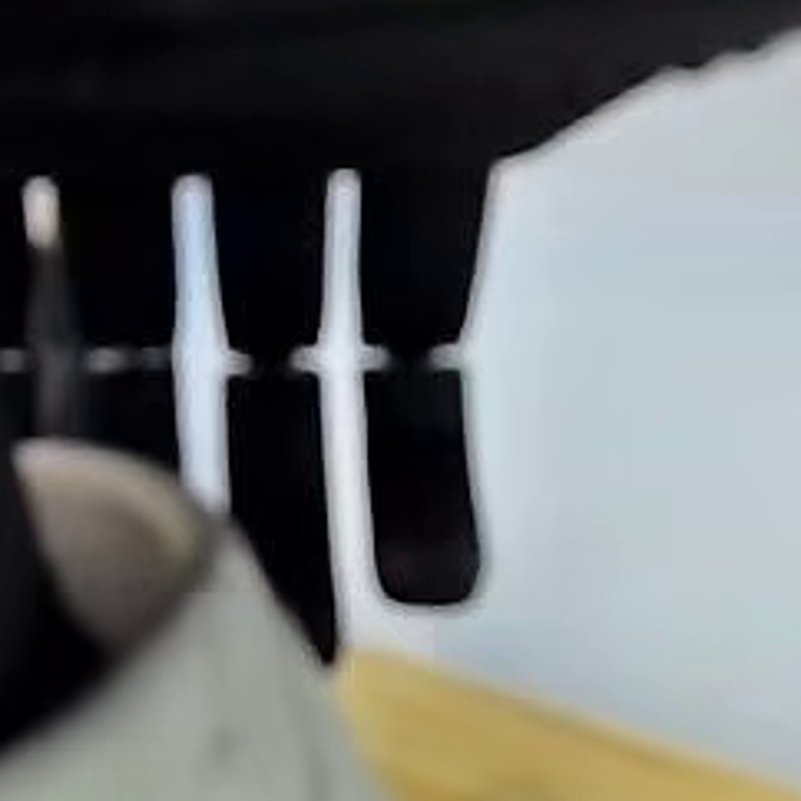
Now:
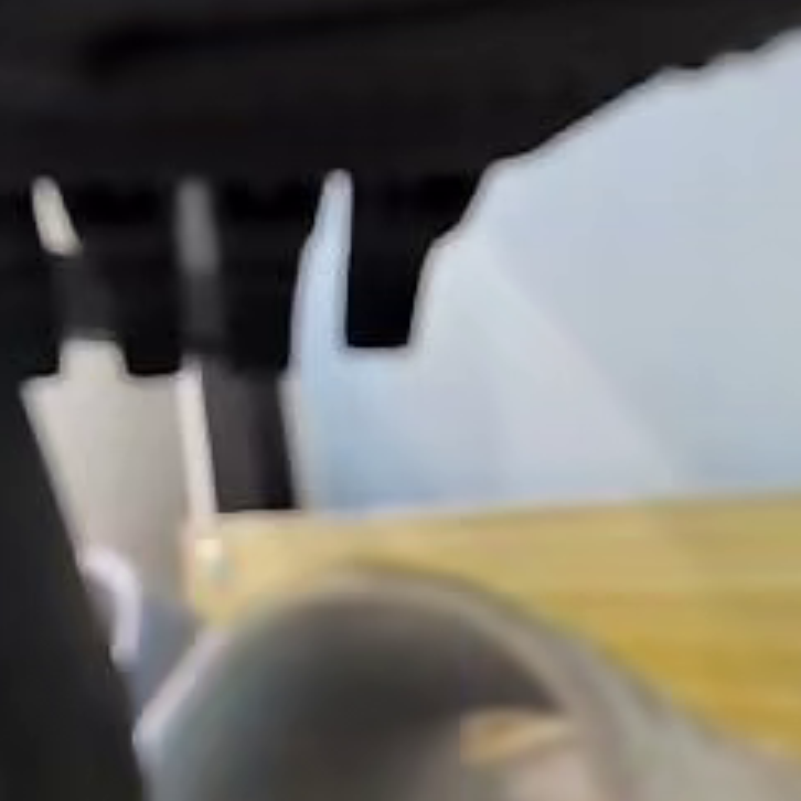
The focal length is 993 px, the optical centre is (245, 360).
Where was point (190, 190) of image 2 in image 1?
on the gripper
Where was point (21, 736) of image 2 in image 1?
on the gripper
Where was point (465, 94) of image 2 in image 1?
on the gripper
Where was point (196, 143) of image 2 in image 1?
on the gripper
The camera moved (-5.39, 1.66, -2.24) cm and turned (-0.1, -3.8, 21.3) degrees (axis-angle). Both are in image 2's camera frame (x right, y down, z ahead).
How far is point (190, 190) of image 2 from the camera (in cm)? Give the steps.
In image 1: it moves with the camera, so can't triangulate
Depth by eye ≈ 10.9 cm
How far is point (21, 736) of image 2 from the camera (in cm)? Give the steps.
In image 1: it moves with the camera, so can't triangulate
Depth by eye ≈ 7.1 cm
